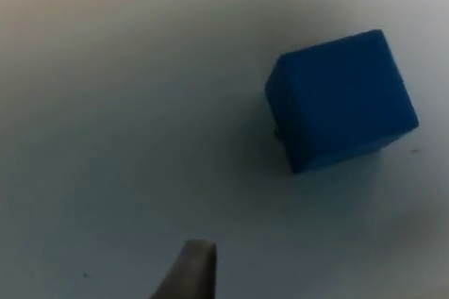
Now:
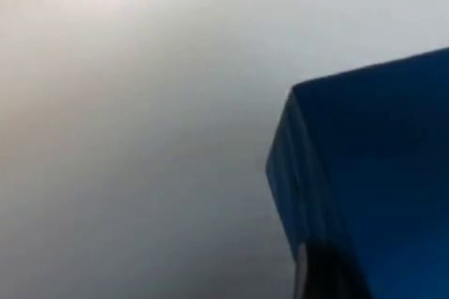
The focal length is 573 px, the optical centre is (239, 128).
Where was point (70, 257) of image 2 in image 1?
[162, 78]
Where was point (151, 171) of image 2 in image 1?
[218, 28]
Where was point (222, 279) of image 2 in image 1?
[258, 105]
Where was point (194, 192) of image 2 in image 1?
[246, 47]
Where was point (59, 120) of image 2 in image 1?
out of view
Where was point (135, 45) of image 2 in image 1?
out of view
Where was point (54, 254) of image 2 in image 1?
[152, 74]
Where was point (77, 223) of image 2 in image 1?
[168, 56]
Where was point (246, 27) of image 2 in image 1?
out of view
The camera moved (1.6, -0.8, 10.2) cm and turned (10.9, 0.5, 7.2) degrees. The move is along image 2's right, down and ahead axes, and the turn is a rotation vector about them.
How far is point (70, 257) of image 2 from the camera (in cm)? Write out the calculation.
Match in image 1: (162, 78)
Lens distortion: small
Corrected for the turn = (162, 78) rotated by (-10.9, -0.5, -7.2) degrees = (158, 198)
Shift in x = 158 - 70 = 88 px
Pixels from centre = 158 - 239 = -81 px
Depth = (focal length × move right - pixels from centre × move ahead) / shift = (573 × 1.6 - (-81) × 10.2) / 88 = (916.8 - (-826.2)) / 88 = 1743 / 88 = 19.8 cm
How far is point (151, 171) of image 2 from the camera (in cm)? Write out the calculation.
Match in image 1: (218, 28)
Lens distortion: small
Corrected for the turn = (218, 28) rotated by (-10.9, -0.5, -7.2) degrees = (208, 141)
Shift in x = 208 - 151 = 57 px
Pixels from centre = 208 - 239 = -31 px
Depth = (focal length × move right - pixels from centre × move ahead) / shift = (573 × 1.6 - (-31) × 10.2) / 57 = (916.8 - (-316.2)) / 57 = 1233 / 57 = 21.6 cm
